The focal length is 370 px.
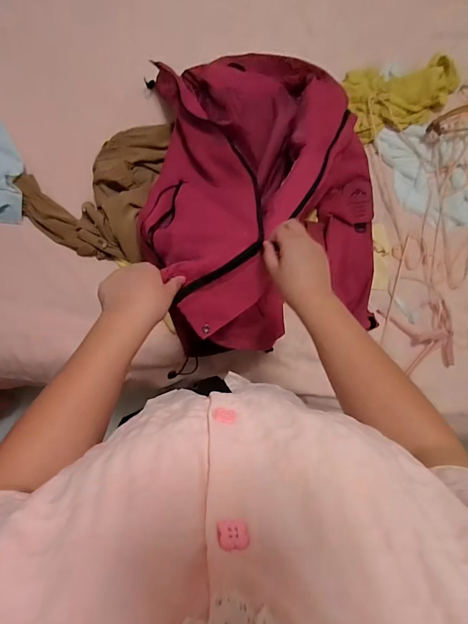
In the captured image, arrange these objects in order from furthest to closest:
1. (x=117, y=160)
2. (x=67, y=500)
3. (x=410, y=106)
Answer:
(x=410, y=106), (x=117, y=160), (x=67, y=500)

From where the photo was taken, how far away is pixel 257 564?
178mm

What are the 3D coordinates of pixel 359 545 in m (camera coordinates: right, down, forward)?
(0.062, 0.116, 0.183)

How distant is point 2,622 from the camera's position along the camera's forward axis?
0.156 metres

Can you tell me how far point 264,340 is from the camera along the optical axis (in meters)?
0.662

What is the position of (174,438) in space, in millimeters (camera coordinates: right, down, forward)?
(-39, 82, 238)

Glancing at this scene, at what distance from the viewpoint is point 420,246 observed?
827 millimetres

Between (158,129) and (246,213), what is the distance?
0.314 m

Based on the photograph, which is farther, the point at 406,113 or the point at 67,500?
the point at 406,113

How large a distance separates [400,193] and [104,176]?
25.41 inches

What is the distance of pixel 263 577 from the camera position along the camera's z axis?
0.566 ft

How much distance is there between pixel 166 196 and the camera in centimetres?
66.1

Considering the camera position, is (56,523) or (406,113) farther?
(406,113)

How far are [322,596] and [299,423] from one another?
0.100 meters

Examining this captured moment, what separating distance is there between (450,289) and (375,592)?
32.08 inches

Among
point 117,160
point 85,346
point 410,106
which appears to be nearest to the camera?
point 85,346

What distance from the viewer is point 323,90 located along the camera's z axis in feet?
2.367

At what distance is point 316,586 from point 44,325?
0.753 meters

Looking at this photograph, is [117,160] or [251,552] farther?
[117,160]

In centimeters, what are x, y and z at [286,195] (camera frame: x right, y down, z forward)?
(8.1, -17.9, 56.8)

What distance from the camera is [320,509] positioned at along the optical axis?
0.199 meters

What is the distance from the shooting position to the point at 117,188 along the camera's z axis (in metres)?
0.760

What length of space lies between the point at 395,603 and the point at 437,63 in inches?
39.10
